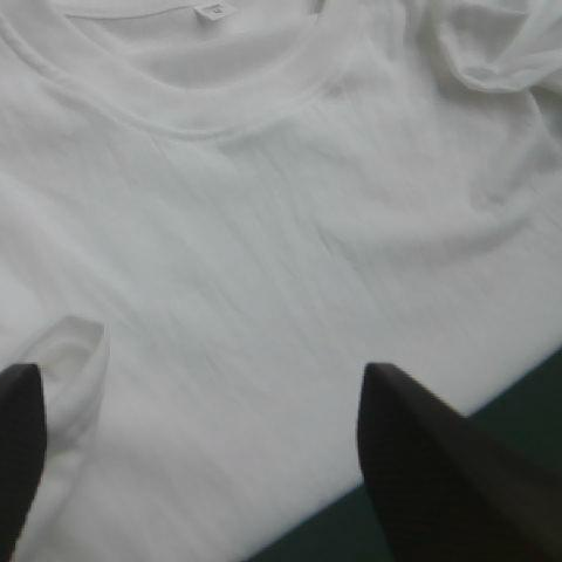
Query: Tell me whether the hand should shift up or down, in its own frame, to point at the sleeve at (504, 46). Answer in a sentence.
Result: Shift up.
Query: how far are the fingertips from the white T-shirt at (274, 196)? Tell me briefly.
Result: About 6.0 inches.
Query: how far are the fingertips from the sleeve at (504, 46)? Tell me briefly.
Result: About 11.5 inches.
